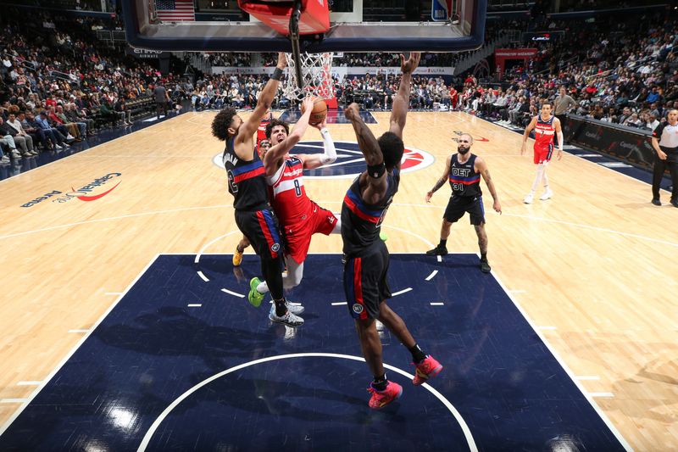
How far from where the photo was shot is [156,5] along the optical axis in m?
3.72

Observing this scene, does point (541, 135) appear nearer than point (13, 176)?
Yes

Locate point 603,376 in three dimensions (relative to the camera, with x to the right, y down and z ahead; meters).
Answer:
(2.23, 1.26, 4.23)

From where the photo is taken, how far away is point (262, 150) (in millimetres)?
6391

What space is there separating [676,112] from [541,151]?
2257 mm

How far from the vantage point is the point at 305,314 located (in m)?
5.22

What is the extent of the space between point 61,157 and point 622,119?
15.8 meters

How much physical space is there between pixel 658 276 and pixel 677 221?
2629 millimetres

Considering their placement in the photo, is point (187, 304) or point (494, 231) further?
point (494, 231)

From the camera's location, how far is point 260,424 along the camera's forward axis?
3.62 m

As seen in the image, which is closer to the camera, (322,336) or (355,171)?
(322,336)

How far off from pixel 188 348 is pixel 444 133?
14459 mm

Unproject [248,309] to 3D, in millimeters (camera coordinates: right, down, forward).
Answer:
(-959, 891, 5332)

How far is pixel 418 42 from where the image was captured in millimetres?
3770

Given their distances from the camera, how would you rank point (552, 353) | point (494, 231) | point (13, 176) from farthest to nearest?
point (13, 176) > point (494, 231) > point (552, 353)

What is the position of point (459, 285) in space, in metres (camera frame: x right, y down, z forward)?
(1.42, 0.70, 5.91)

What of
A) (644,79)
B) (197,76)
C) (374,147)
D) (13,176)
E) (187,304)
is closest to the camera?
(374,147)

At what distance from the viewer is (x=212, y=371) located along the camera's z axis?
14.0 ft

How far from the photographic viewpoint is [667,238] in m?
7.45

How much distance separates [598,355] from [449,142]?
38.8 feet

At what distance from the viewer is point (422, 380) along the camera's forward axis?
391cm

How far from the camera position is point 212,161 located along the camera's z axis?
12852 mm

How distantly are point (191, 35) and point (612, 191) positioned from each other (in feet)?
30.1
